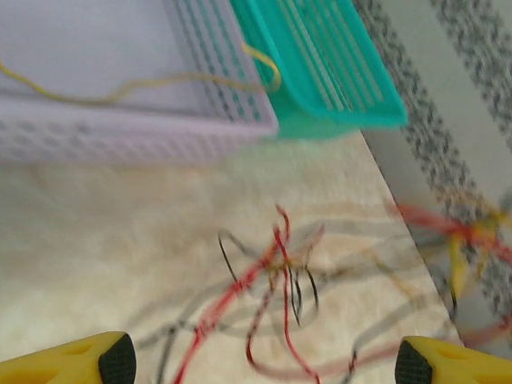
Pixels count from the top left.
> What lateral offset separates the perforated lavender plastic basket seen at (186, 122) from the gripper's fingertips?
0.053 m to the left.
> Along the approach axis only, how far from the fingertips to the perforated lavender plastic basket?
0.178 m.
> Up or down, and how much, to bring the fingers in line with the perforated lavender plastic basket in the wrist camera picture?
0.026 m up.
